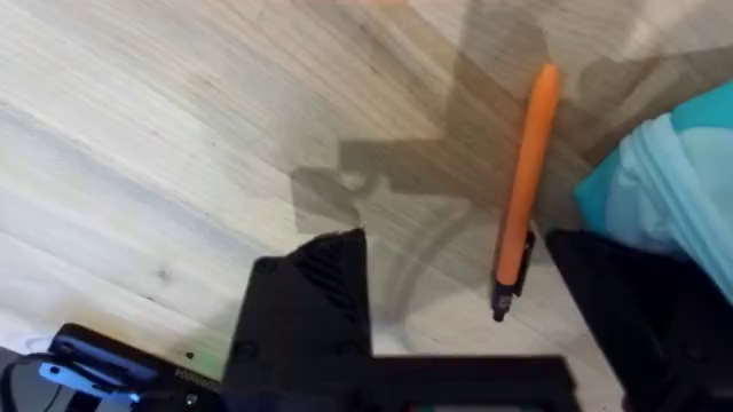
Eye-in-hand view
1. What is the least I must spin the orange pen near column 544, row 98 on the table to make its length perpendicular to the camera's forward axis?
86°
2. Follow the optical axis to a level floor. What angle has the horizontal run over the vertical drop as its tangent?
37°
